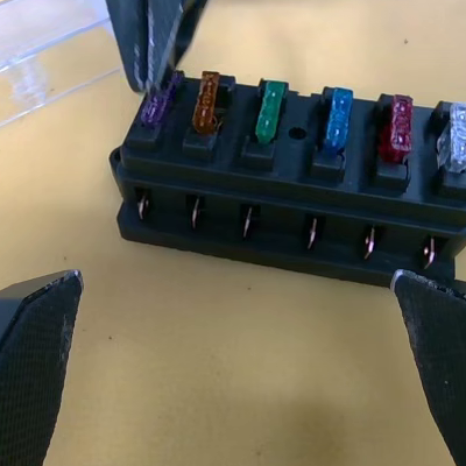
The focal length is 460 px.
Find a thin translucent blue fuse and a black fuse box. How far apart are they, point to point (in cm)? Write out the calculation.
Thin translucent blue fuse: pixel (457, 139), depth ≈ 10.8 cm
Black fuse box: pixel (353, 216), depth ≈ 11.4 cm
Difference in the image plane ≈ 2.9 cm
Depth difference = 11.4 − 10.8 = 0.6 cm
Straight-line distance = √(difference in the image plane² + depth difference²) = √(2.9² + 0.6²) = 3.0 cm
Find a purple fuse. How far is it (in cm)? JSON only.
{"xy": [156, 104], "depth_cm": 12.0}
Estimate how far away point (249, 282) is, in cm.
13.0
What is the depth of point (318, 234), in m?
0.123
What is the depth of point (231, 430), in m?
0.108
